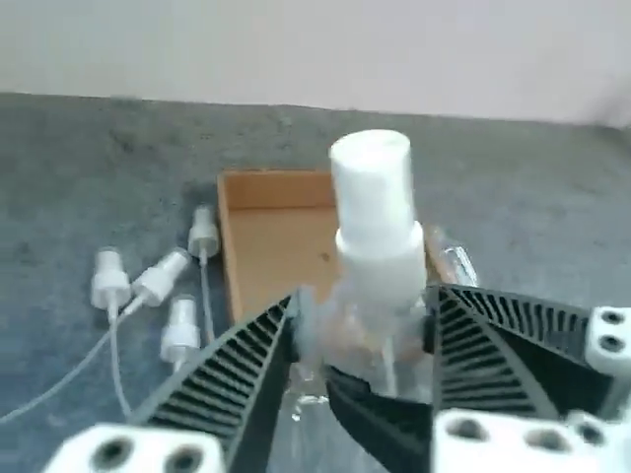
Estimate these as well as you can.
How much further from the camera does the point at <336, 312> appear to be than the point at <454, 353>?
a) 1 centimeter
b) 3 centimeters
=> b) 3 centimeters
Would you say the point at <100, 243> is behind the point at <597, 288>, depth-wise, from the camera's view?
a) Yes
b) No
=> b) No
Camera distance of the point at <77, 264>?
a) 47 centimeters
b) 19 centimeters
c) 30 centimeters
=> c) 30 centimeters
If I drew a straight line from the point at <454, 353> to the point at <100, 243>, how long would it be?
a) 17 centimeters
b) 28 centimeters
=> b) 28 centimeters
